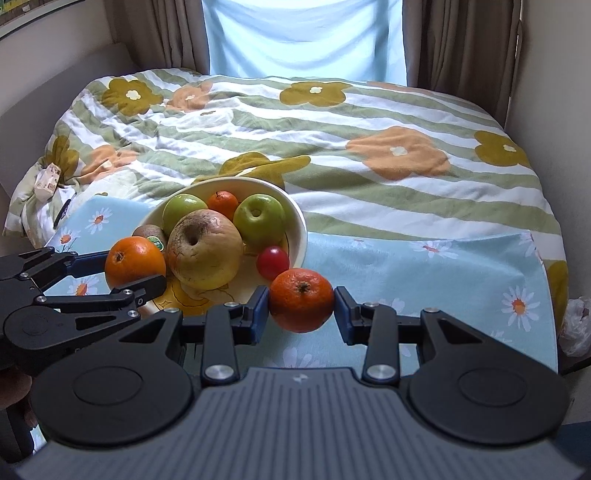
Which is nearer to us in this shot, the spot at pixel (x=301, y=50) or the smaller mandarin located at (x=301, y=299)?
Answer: the smaller mandarin located at (x=301, y=299)
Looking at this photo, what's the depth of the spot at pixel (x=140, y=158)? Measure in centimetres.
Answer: 81.9 centimetres
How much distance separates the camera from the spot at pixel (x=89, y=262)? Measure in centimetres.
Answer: 17.9 centimetres
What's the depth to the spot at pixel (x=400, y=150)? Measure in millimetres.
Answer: 688 millimetres
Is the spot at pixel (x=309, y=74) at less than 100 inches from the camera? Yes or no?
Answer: yes
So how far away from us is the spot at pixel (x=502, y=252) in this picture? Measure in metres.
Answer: 0.260 metres
